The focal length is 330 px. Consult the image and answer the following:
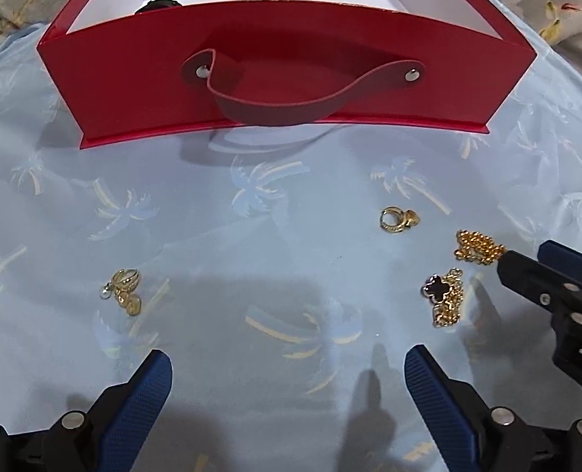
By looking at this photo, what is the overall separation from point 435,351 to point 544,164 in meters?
0.228

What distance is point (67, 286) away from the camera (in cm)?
14.2

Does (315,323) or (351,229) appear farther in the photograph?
(351,229)

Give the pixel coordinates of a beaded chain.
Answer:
[476, 247]

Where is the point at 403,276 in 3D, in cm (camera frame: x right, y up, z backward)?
(5.7, -2.0, -16.0)

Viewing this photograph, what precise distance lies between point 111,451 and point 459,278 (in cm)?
17.2

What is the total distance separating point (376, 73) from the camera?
0.569ft

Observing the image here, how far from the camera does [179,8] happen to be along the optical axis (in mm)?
131

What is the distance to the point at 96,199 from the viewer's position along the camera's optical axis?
0.173 meters

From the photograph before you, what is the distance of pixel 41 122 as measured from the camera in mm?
215

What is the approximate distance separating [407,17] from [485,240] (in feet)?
0.455

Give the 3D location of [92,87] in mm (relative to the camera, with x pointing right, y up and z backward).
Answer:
(-119, 93, -161)

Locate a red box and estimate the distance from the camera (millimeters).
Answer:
(286, 70), 180 millimeters

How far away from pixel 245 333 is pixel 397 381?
70mm

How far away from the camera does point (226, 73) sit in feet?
0.526

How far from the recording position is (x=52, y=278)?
14.3 centimetres

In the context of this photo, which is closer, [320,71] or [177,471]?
[177,471]

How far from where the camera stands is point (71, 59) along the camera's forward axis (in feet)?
0.450

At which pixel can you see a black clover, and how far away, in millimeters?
[441,294], 155 millimeters
